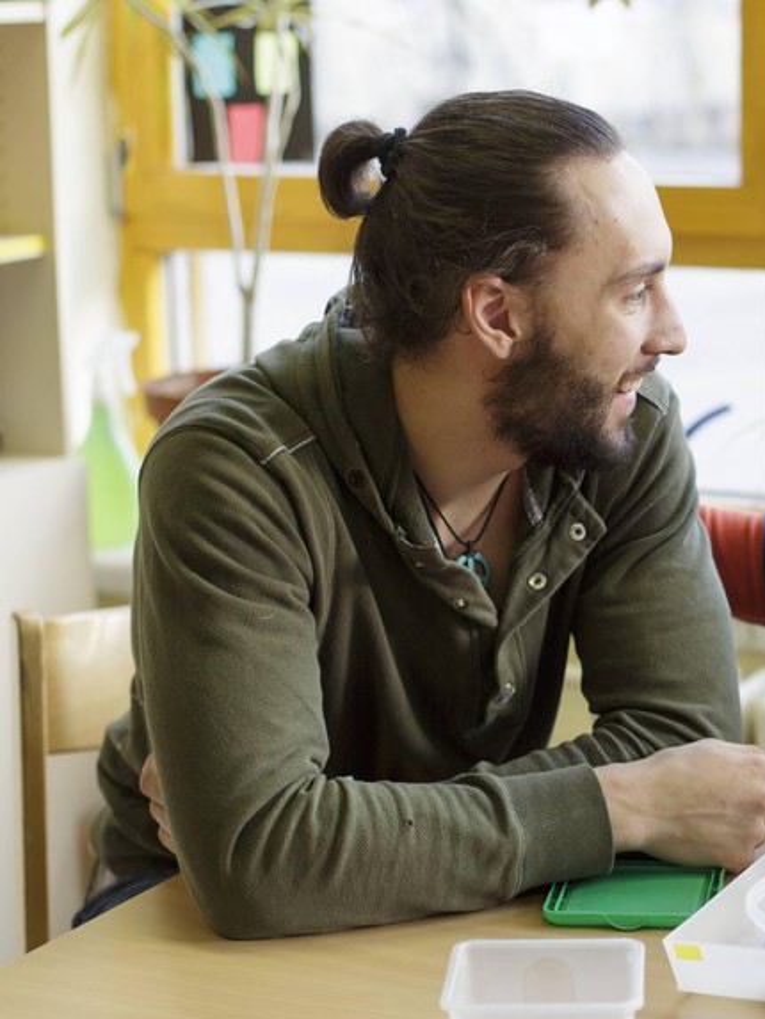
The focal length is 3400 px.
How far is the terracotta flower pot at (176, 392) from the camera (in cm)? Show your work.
Edges: (155, 424), (219, 368)
Physical size ≈ 7.9 cm
Apparent size = sqrt((219 - 155)^2 + (424 - 368)^2) = 85 px
Distance = focal length * physical size / apparent size = 3400 * 7.9 / 85 = 316.0 cm
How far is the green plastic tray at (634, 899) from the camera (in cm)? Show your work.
Edges: (547, 892), (718, 892)
Physical size ≈ 10.7 cm
Apparent size = 718 - 547 = 171 px
Distance = focal length * physical size / apparent size = 3400 * 10.7 / 171 = 212.7 cm
